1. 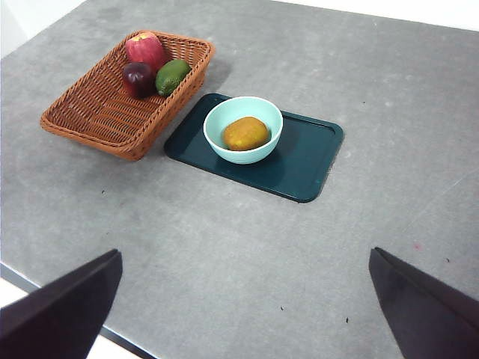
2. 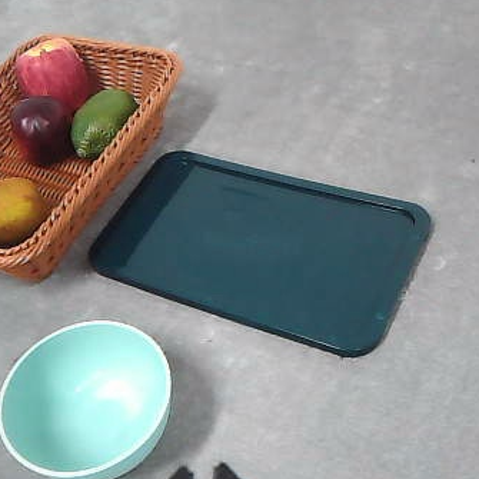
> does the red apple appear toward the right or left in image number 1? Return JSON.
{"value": "left"}
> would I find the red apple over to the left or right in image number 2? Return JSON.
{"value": "left"}
